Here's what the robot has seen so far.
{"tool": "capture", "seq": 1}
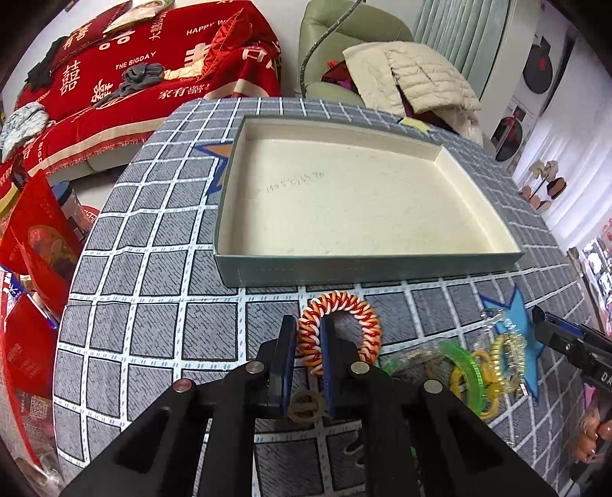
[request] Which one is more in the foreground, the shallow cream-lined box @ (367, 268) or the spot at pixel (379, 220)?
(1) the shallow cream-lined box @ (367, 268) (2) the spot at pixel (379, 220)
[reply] (1) the shallow cream-lined box @ (367, 268)
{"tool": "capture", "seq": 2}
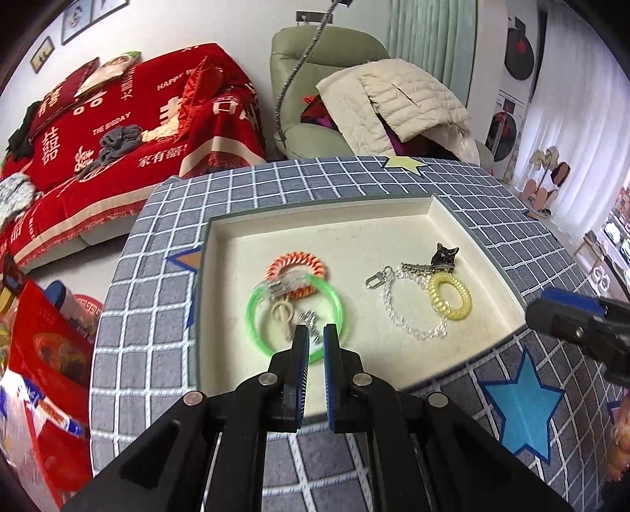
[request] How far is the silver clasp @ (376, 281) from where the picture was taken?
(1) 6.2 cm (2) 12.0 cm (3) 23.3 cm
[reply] (3) 23.3 cm
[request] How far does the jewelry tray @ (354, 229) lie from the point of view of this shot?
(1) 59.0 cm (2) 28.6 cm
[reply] (2) 28.6 cm
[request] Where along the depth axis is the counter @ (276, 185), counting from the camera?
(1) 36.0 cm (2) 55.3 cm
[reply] (1) 36.0 cm
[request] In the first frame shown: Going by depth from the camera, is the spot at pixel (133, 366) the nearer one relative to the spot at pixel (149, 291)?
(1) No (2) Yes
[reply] (2) Yes
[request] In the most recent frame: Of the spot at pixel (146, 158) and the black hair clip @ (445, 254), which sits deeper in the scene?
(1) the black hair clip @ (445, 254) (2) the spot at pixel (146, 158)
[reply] (2) the spot at pixel (146, 158)
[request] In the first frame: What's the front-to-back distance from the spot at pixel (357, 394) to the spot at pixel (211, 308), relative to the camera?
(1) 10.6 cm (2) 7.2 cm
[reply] (2) 7.2 cm
